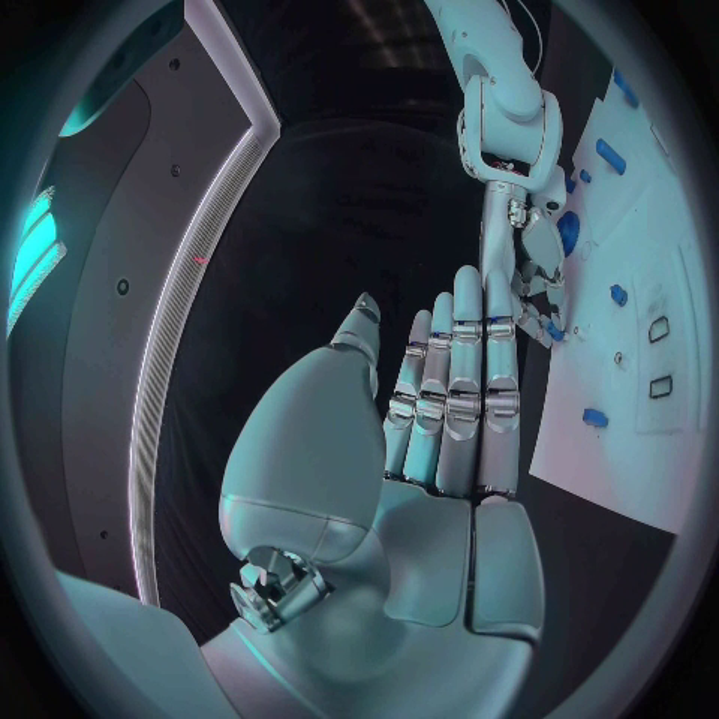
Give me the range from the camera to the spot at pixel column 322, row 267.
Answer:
74.7 cm.
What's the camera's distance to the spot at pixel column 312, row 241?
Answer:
78.9 cm.
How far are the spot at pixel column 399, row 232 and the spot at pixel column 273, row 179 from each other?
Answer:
92.3 cm.
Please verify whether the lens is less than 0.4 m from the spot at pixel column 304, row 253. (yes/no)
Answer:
No.
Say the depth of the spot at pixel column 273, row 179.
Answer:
100.5 cm.
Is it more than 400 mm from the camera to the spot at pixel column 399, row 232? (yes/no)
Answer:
Yes.
